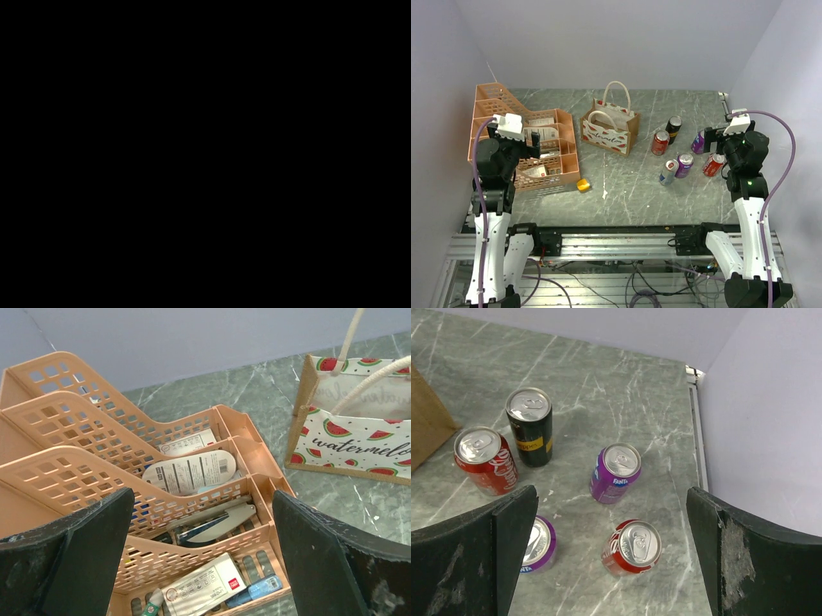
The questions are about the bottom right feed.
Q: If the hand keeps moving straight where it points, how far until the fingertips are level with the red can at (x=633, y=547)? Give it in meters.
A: 0.028 m.
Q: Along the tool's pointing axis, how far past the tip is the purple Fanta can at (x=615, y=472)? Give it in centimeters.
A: 12.1 cm.
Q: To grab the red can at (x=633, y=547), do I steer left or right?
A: Right.
